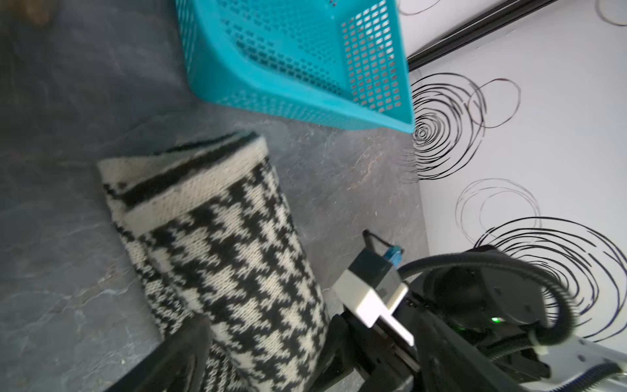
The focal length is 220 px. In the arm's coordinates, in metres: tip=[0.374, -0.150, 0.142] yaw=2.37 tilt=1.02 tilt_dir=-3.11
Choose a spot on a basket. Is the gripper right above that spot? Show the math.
Basket: pixel (303, 60)
Where the gripper would land: (233, 297)
Gap right in the image ≈ 0.124 m
Gap up in the image ≈ 0.275 m
Image right, in the arm's axes = (cos(yaw), sin(yaw)) = (cos(2.37), sin(2.37)) = (-0.717, 0.697)
Image up, in the arm's axes = (-sin(yaw), cos(yaw)) = (-0.697, -0.717)
Move = gap right × image right + gap up × image up = 0.124 × (-0.717, 0.697) + 0.275 × (-0.697, -0.717) = (-0.281, -0.111) m
Target = tip + move = (0.374, -0.150) + (-0.281, -0.111) = (0.093, -0.261) m
Length of the move = √((-0.281)² + (-0.111)²) = 0.302 m
Lined up (within 0.02 m)? 0.302 ≥ 0.02, so no
